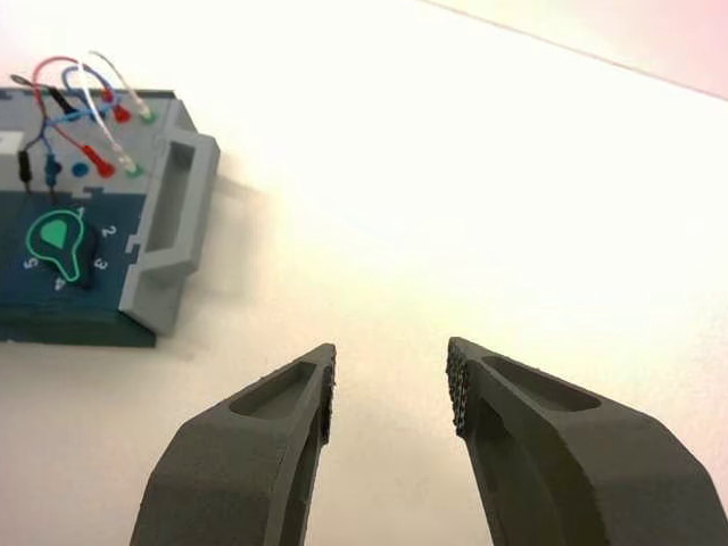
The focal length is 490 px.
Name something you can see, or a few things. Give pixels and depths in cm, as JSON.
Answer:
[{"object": "grey handle", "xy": [170, 205], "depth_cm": 40.2}]

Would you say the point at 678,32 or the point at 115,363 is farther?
the point at 678,32

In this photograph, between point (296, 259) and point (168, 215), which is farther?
point (296, 259)

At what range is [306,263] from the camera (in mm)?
461

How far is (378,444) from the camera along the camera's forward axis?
0.397 m

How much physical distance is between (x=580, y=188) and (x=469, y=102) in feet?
0.497

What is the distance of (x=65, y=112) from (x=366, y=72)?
310 mm

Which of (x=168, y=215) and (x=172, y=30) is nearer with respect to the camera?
(x=168, y=215)

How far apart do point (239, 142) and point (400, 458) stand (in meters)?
0.356

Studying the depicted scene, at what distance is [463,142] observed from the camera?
1.682ft

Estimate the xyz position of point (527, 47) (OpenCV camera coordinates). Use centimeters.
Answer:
(19.1, -26.5, 56.6)

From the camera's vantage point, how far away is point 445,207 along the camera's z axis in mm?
482

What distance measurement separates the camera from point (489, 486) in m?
0.111

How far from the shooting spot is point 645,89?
1.770ft

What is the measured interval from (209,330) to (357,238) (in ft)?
0.533

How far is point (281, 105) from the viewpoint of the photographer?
536 millimetres

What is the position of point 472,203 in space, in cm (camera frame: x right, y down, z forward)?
(10.9, -7.0, 48.4)

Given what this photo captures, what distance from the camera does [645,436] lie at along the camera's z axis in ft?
0.253
